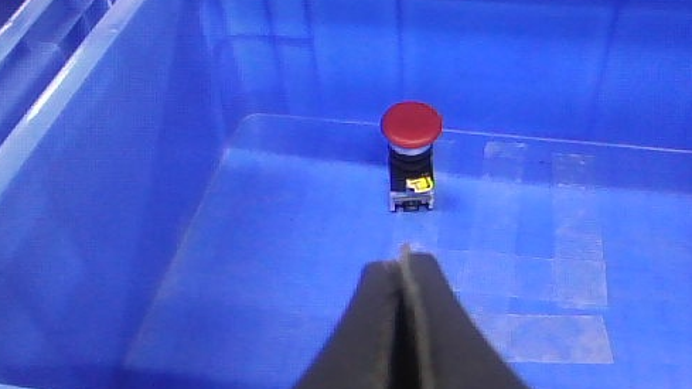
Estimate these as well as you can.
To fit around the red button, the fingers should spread 3.8 cm.
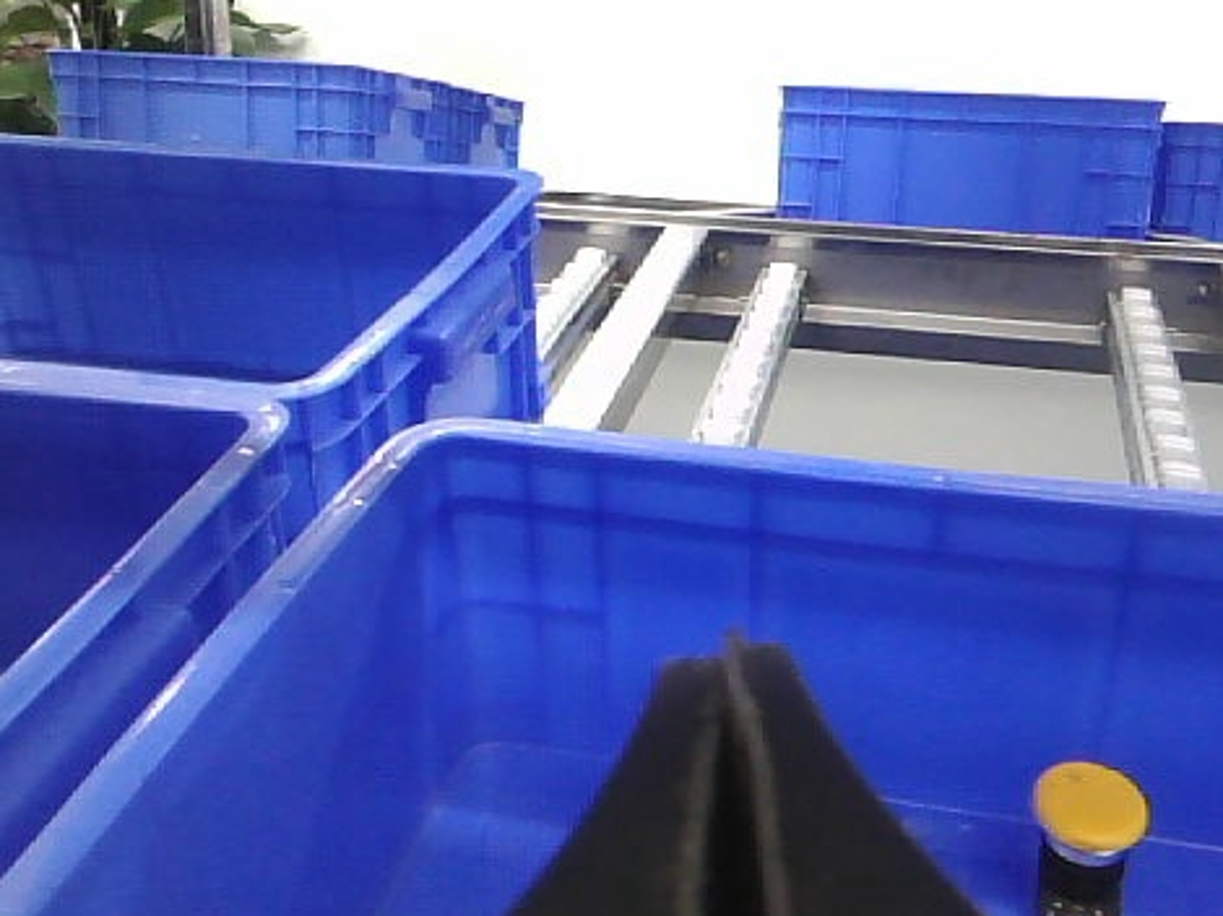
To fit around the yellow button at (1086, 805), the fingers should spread 3.8 cm.
